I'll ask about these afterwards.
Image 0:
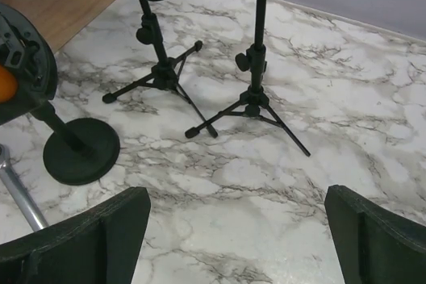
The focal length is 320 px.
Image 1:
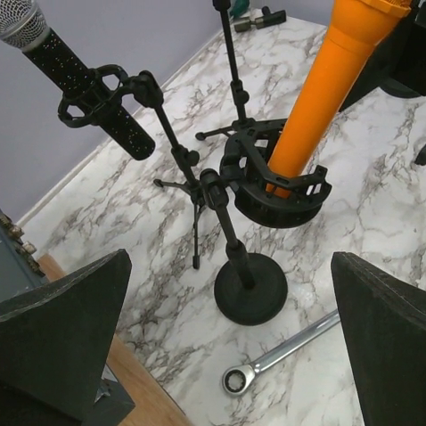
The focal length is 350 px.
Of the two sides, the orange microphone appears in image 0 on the left.
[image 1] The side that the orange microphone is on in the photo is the right.
